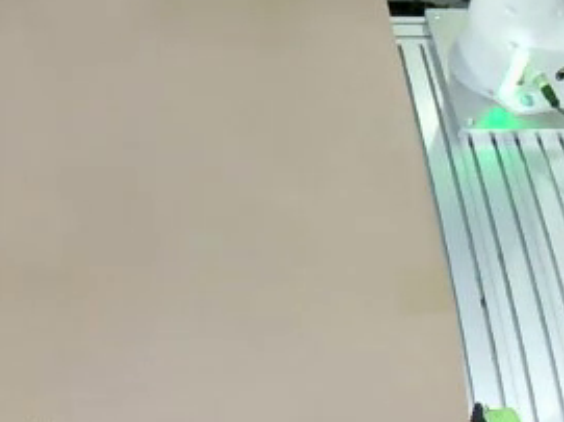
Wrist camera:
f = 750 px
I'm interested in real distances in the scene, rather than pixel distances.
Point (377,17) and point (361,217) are 28.6 cm apart.
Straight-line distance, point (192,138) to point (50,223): 15.5 cm.
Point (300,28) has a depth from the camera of 80.5 cm.
